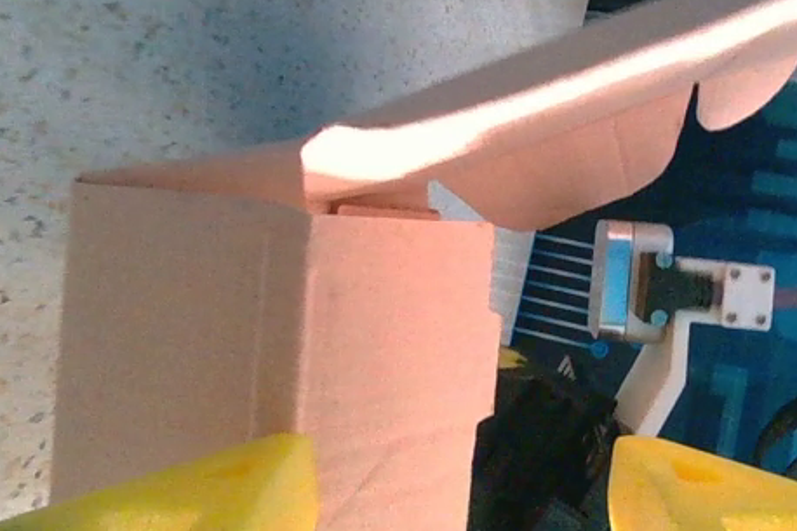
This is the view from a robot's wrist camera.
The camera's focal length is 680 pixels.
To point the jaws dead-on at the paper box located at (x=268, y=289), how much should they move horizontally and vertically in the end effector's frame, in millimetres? It's 28 millimetres to the left and 20 millimetres up.
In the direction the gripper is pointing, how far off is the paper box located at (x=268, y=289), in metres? Around 0.013 metres to go.
